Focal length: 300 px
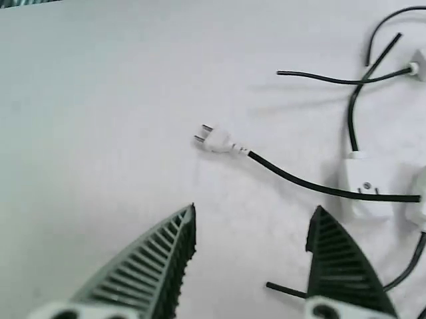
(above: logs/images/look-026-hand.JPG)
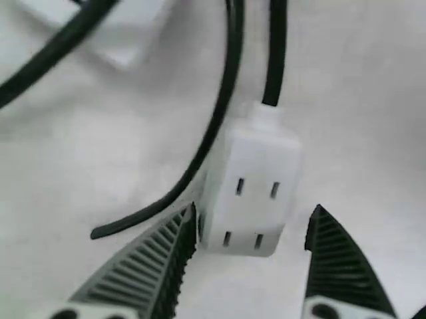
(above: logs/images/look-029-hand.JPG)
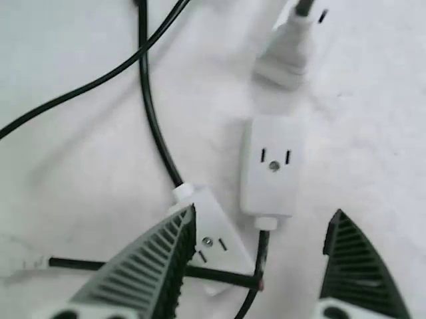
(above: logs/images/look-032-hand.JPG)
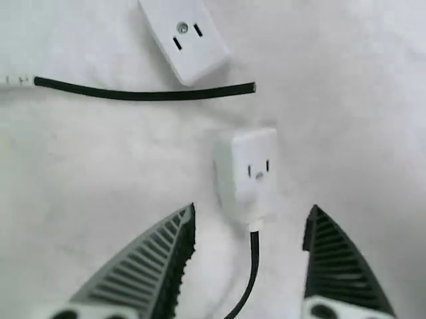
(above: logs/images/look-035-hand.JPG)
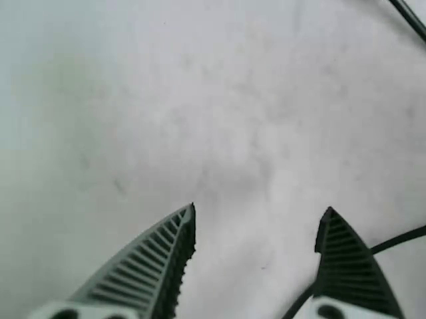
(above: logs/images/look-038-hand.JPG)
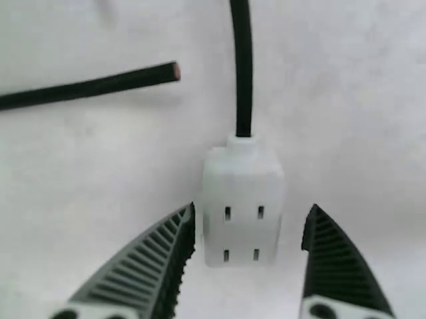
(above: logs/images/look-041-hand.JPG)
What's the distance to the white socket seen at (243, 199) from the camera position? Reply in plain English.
The camera is 11.1 cm from the white socket seen at (243, 199).
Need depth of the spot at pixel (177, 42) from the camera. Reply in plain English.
The camera is 9.2 cm from the spot at pixel (177, 42).
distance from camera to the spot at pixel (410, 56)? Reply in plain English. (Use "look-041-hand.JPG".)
Depth: 9.8 cm.
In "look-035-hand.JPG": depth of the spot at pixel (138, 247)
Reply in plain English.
It's about 10.2 cm away.
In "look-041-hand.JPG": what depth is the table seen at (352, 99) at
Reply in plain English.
I'd estimate 10.6 cm.
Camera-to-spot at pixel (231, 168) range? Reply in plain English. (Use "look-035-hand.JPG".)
The depth is 16.3 cm.
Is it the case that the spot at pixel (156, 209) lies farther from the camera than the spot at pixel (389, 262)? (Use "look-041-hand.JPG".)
Nope
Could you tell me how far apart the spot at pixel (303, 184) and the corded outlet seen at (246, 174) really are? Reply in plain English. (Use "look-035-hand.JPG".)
3.3 cm or so.
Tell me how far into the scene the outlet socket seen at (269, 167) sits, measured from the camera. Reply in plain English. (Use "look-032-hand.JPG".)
The outlet socket seen at (269, 167) sits about 14.3 cm away.
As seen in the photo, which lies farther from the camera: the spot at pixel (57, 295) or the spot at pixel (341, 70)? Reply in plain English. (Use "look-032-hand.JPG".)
The spot at pixel (57, 295) is the farther one.
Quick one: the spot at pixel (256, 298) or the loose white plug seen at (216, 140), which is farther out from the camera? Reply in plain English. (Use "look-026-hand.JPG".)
The more distant is the loose white plug seen at (216, 140).
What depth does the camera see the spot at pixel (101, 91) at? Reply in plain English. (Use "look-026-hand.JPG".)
Around 25.8 cm.
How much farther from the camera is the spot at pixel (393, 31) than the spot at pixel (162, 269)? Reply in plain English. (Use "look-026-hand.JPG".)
16.0 cm, approximately.
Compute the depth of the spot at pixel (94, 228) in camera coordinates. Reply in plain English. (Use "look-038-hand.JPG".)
Close to 16.7 cm.
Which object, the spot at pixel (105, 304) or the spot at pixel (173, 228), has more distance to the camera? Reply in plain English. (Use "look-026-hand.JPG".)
It would be the spot at pixel (173, 228).
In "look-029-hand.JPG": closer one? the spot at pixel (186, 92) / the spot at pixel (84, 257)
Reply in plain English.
The spot at pixel (186, 92) is in front.
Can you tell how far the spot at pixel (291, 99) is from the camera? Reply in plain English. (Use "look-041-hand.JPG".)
About 10.5 cm from the camera.
